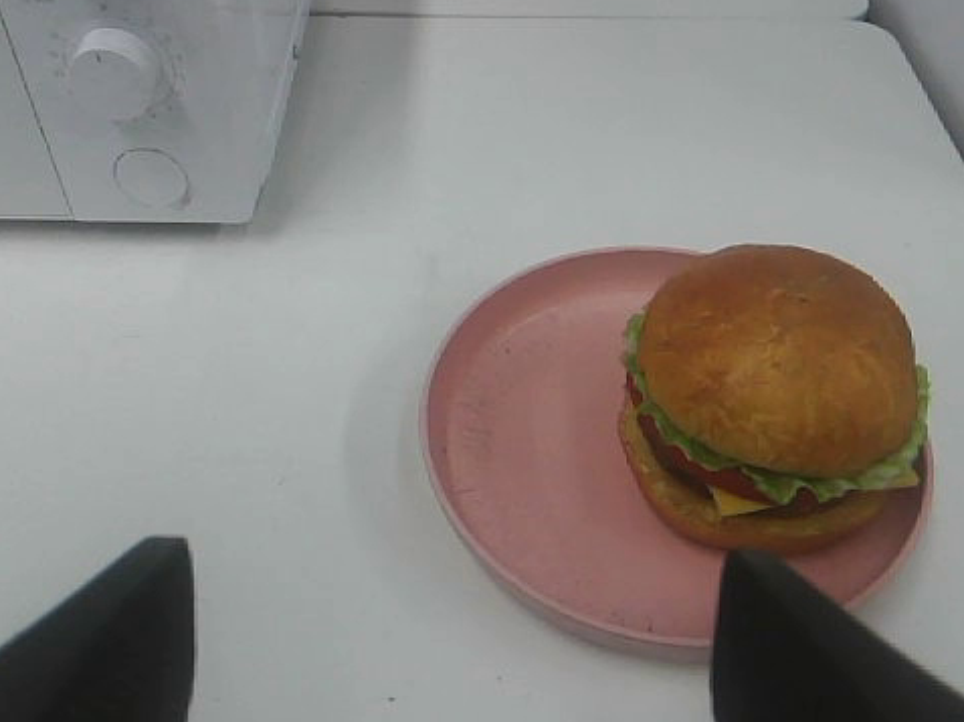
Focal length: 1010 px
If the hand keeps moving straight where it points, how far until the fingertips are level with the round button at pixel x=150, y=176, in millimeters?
~402 millimeters.
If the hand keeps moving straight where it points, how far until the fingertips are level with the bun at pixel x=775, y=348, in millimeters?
~220 millimeters.
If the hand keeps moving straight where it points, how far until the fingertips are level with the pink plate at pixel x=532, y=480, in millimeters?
~274 millimeters.
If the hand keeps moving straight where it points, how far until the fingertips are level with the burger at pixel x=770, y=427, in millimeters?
~208 millimeters.
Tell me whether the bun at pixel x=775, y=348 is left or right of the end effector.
Right.
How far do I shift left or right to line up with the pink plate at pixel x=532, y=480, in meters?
0.034 meters right.
